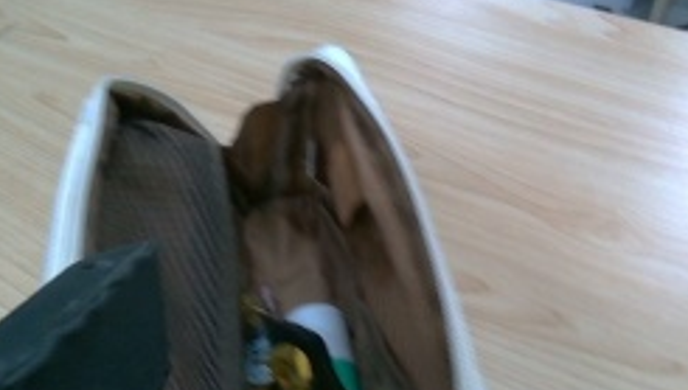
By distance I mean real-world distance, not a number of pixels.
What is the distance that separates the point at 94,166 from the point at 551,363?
0.18 meters

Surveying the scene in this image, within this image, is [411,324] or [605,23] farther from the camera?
[605,23]

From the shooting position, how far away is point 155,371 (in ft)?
0.28

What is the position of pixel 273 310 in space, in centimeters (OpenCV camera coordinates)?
(-2.9, 4.9, 25.7)

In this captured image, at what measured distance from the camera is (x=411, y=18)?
42.7cm

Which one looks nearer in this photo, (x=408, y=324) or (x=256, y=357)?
(x=408, y=324)

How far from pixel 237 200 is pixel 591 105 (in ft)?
0.68

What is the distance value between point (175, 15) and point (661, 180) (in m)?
0.34

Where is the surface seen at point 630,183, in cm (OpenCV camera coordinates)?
(14.5, -0.6, 30.0)

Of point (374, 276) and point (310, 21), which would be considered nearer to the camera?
point (374, 276)

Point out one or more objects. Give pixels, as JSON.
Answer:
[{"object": "pouch", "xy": [464, 357]}]

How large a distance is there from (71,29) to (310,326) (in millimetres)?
338

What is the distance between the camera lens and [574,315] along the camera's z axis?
0.25m

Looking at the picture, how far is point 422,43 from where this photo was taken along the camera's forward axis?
40.4cm

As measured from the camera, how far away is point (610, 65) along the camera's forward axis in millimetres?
368

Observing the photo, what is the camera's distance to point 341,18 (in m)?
0.43

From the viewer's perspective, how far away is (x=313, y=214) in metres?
0.29

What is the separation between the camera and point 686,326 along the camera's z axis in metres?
0.24
